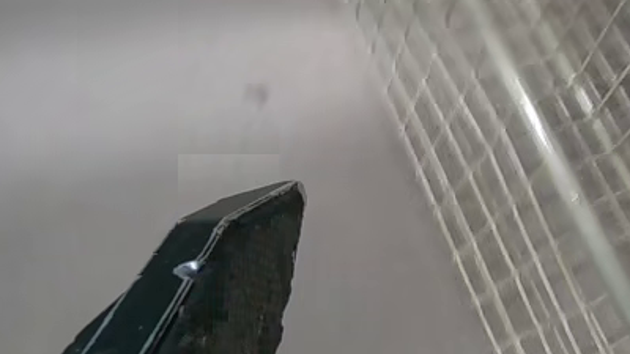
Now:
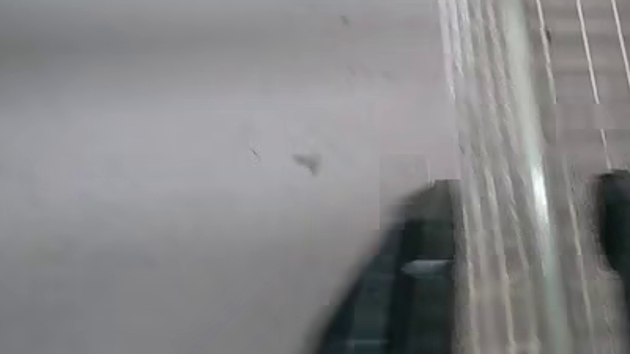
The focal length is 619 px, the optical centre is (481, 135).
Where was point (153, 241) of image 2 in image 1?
[128, 159]
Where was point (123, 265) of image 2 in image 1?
[102, 181]
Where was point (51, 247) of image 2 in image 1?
[30, 171]
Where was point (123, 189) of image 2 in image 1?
[94, 118]
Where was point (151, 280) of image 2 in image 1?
[131, 191]
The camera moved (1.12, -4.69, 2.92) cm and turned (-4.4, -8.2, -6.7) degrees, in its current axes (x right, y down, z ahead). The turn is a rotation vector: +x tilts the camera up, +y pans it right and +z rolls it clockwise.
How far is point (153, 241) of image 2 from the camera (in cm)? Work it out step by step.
Match in image 1: (128, 159)
Lens distortion: small
Corrected for the turn = (128, 159) rotated by (4.4, 8.2, 6.7) degrees = (239, 78)
Disparity in y = 78 - 241 = -163 px
Pixels from centre = 78 - 135 = -57 px
Depth = (focal length * move down - pixels from centre * move ahead) / disparity = (619 * (-4.69) - (-57) * 2.92) / (-163) = (-2903.11 - (-166.44)) / (-163) = -2736.67 / (-163) = 16.8 cm
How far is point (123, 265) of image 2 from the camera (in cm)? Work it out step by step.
Match in image 1: (102, 181)
Lens distortion: small
Corrected for the turn = (102, 181) rotated by (4.4, 8.2, 6.7) degrees = (215, 95)
Disparity in y = 95 - 265 = -170 px
Pixels from centre = 95 - 135 = -40 px
Depth = (focal length * move down - pixels from centre * move ahead) / disparity = (619 * (-4.69) - (-40) * 2.92) / (-170) = (-2903.11 - (-116.8)) / (-170) = -2786.31 / (-170) = 16.4 cm
